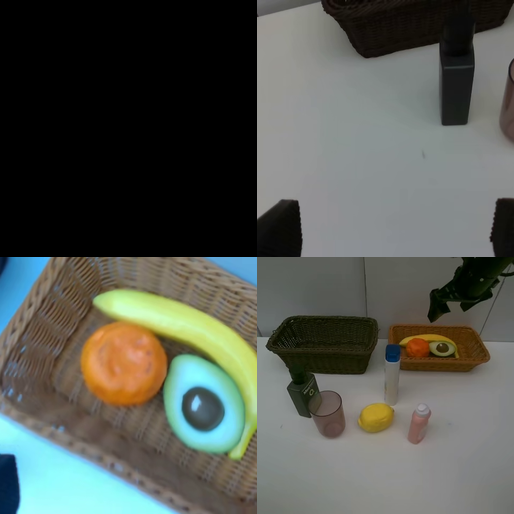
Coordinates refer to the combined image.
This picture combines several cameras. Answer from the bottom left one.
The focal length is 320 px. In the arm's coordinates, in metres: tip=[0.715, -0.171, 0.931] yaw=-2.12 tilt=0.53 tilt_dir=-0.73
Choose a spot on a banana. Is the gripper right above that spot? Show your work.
Banana: pixel (191, 324)
Going straight down, the gripper lands at: (123, 447)
Offset right in the image: about 0.058 m
Offset up in the image: about 0.104 m
Image right, in the arm's axes = (cos(yaw), sin(yaw)) = (cos(-2.12), sin(-2.12)) = (-0.522, -0.853)
Image up, in the arm's axes = (-sin(yaw), cos(yaw)) = (0.853, -0.522)
Move = offset right * image right + offset up * image up = 0.058 * (-0.522, -0.853) + 0.104 * (0.853, -0.522) = (0.058, -0.104) m
Target = tip + move = (0.715, -0.171) + (0.058, -0.104) = (0.773, -0.275) m
Distance to move = sqrt(0.058^2 + (-0.104)^2) = 0.119 m
Lined up (within 0.02 m)? 0.119 >= 0.02, so no
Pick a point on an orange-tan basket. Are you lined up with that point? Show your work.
Orange-tan basket: pixel (31, 342)
Going straight down, the gripper lands at: (123, 447)
Offset right in the image: about -0.076 m
Offset up in the image: about 0.088 m
Image right, in the arm's axes = (cos(yaw), sin(yaw)) = (cos(-2.12), sin(-2.12)) = (-0.522, -0.853)
Image up, in the arm's axes = (-sin(yaw), cos(yaw)) = (0.853, -0.522)
Move = offset right * image right + offset up * image up = -0.076 * (-0.522, -0.853) + 0.088 * (0.853, -0.522) = (0.115, 0.019) m
Target = tip + move = (0.715, -0.171) + (0.115, 0.019) = (0.830, -0.152) m
Distance to move = sqrt(0.115^2 + 0.019^2) = 0.117 m
Lined up (within 0.02 m)? 0.117 >= 0.02, so no
